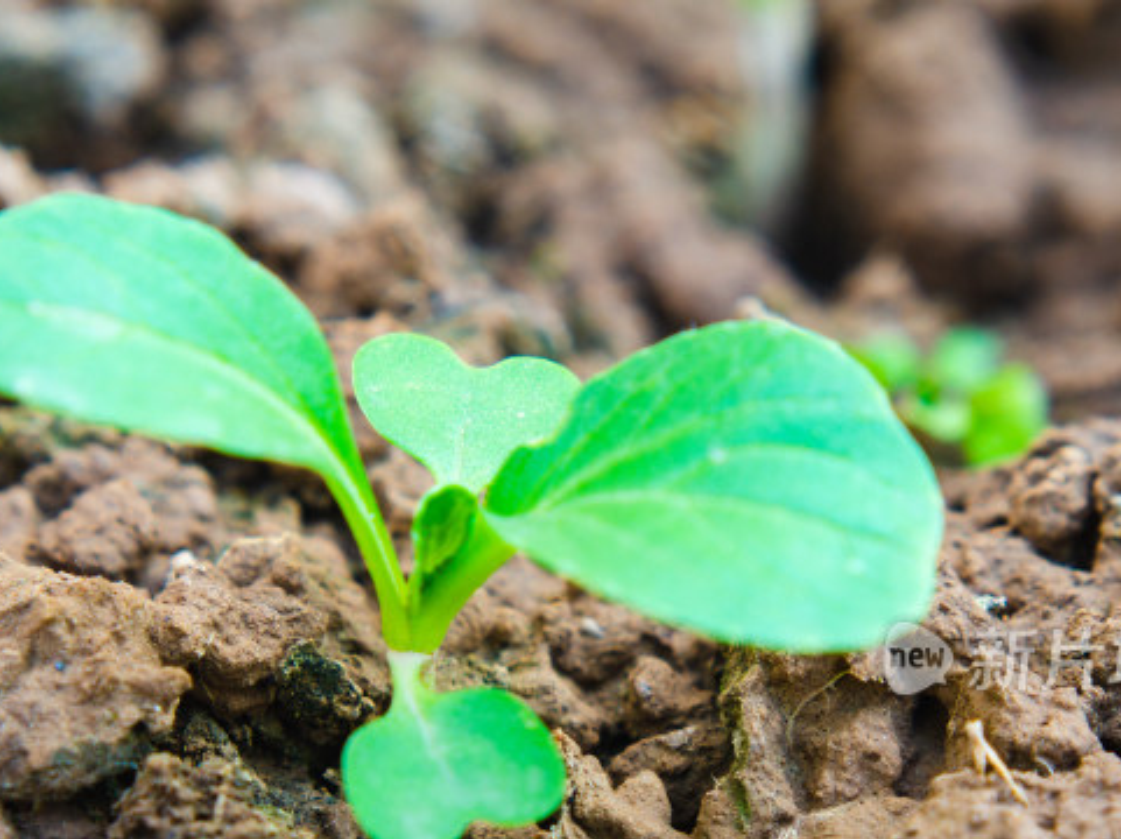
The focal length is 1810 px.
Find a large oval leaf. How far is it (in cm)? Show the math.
Location: (735, 492)
Edge pixels: (511, 460), (940, 525)
Span in the image = sqrt((940 - 511)**2 + (525 - 460)**2) = 434 px
Real span ~ 2.8 cm
Distance from the camera = focal length * real span / span in the image = 1810 * 2.8 / 434 = 11.7 cm
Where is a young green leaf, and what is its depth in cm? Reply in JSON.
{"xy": [161, 348], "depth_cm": 12.0}
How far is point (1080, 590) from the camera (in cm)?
15.0
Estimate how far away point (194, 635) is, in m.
0.137
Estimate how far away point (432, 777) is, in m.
0.123
